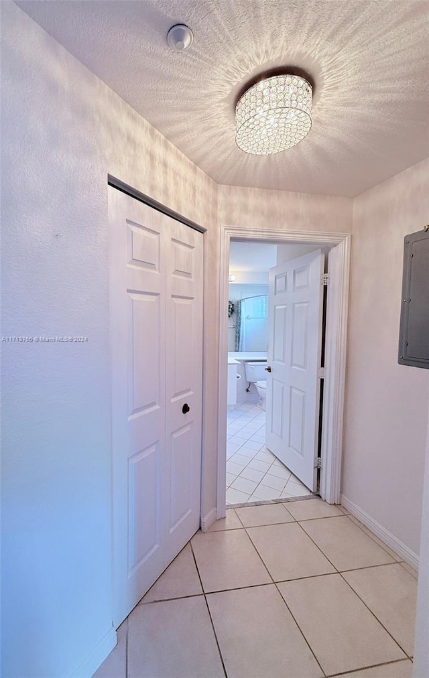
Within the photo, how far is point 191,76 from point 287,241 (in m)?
1.22

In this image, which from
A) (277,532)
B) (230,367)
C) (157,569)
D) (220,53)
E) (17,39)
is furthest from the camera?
(230,367)

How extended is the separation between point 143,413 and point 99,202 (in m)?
0.95

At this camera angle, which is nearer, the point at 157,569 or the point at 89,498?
the point at 89,498

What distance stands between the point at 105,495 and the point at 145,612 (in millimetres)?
722

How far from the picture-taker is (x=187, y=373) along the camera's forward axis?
1754mm

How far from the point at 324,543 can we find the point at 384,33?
2507 millimetres

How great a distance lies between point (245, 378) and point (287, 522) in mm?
3237

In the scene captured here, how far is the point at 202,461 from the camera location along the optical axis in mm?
1932

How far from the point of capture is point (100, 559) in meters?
1.14

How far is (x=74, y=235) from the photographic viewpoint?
102 centimetres

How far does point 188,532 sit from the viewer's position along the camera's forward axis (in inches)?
72.3

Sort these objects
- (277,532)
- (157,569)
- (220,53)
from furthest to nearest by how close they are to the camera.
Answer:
(277,532)
(157,569)
(220,53)

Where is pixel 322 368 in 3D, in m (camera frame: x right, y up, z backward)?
(0.88, -0.24, -2.34)

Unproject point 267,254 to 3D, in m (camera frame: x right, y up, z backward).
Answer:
(0.82, 1.31, -4.44)

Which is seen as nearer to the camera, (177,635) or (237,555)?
(177,635)

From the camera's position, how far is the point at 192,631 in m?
1.30

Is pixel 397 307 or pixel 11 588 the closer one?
pixel 11 588

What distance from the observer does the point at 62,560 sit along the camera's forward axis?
100 cm

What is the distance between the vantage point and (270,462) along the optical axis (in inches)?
116

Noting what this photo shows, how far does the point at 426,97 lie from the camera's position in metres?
1.18

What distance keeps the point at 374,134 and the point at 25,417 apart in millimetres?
1949

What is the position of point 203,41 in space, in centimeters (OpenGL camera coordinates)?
(-4, 99, -96)
